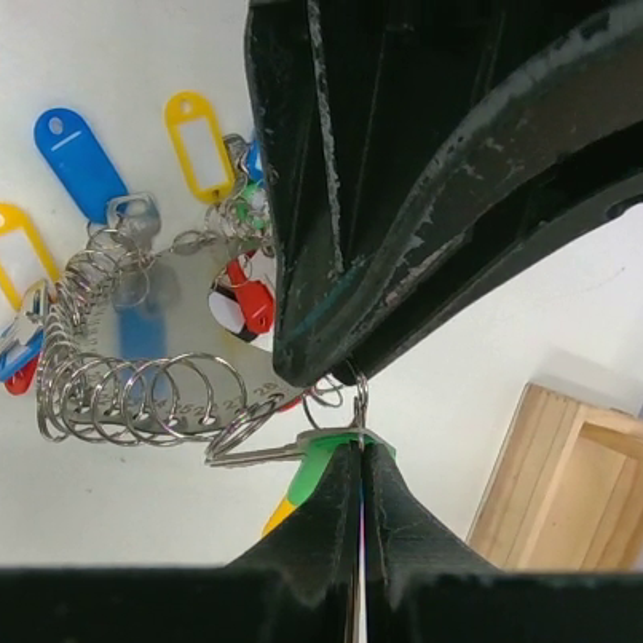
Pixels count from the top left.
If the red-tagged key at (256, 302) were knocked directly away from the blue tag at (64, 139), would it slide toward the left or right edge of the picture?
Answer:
right
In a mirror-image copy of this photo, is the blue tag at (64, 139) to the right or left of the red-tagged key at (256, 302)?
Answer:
right
